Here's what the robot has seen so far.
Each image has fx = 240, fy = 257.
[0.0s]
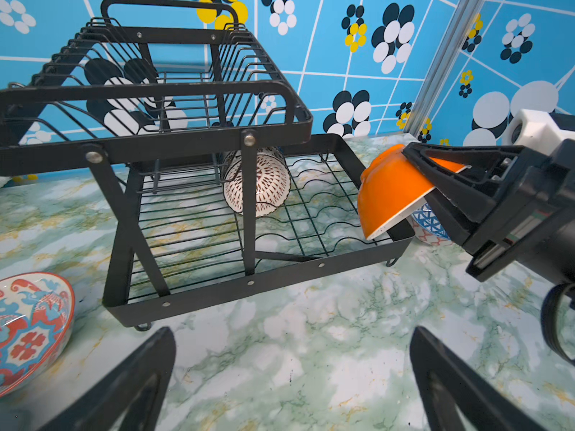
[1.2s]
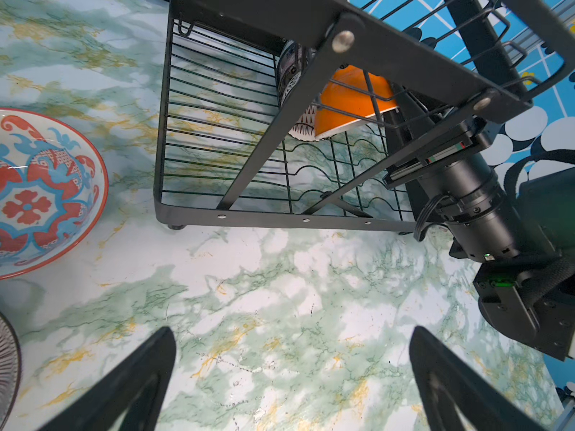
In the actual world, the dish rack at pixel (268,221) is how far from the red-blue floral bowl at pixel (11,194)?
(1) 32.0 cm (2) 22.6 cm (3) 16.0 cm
2
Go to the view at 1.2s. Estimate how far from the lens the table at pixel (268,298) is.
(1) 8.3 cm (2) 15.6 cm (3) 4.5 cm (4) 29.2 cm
4
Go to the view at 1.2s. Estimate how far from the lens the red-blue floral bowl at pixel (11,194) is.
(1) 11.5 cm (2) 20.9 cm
2
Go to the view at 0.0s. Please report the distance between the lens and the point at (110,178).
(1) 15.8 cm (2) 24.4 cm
1
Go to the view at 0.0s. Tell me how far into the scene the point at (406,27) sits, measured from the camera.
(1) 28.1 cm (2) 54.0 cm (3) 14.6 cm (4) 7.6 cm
2
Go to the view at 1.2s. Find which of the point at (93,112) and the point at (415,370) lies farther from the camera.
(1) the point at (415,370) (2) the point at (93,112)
2
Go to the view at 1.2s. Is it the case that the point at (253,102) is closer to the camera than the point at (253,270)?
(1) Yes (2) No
2
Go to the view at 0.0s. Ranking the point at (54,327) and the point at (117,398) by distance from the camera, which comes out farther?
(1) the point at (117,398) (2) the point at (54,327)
2
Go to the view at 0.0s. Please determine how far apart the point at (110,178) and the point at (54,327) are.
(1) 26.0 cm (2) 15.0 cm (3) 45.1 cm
1
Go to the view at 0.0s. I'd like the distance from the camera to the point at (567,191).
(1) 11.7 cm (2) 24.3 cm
1
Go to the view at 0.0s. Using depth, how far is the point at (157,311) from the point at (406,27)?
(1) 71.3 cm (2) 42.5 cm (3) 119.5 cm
1
